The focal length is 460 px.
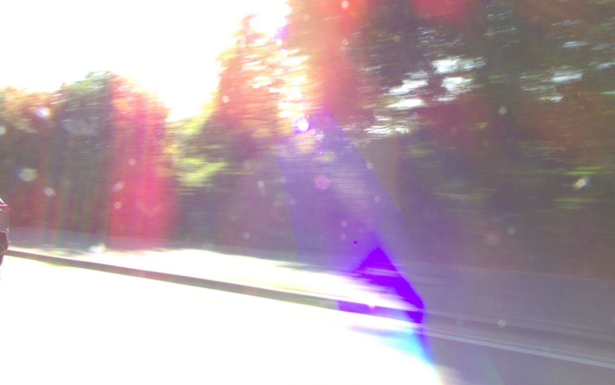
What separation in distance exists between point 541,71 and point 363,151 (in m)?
4.41

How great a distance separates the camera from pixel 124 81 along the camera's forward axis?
51.1 feet

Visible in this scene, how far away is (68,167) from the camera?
50.0 ft

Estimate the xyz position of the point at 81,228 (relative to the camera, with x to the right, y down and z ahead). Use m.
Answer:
(-6.76, 1.04, 14.22)

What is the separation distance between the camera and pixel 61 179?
1493cm

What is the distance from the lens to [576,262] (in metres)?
6.95

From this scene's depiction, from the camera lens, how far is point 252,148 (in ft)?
41.6

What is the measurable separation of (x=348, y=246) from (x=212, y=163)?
17.9ft

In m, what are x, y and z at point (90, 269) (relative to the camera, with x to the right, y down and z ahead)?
(-4.08, 1.39, 8.97)

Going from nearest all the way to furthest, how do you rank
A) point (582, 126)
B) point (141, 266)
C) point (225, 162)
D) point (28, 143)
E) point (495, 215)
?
1. point (582, 126)
2. point (141, 266)
3. point (495, 215)
4. point (225, 162)
5. point (28, 143)

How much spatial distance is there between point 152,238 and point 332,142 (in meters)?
5.83

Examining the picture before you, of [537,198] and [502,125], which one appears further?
[537,198]

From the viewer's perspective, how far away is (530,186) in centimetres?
993

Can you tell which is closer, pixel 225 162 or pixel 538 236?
pixel 538 236

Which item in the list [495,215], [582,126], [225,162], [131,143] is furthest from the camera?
[131,143]

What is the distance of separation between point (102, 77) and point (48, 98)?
199cm

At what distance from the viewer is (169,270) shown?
8110 millimetres

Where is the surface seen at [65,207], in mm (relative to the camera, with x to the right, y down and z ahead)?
(-7454, 421, 14671)

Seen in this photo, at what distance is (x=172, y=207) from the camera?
466 inches

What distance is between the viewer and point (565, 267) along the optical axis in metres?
7.07

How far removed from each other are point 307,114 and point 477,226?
409cm

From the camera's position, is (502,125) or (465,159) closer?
(502,125)

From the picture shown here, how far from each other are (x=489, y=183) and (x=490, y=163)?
0.80m
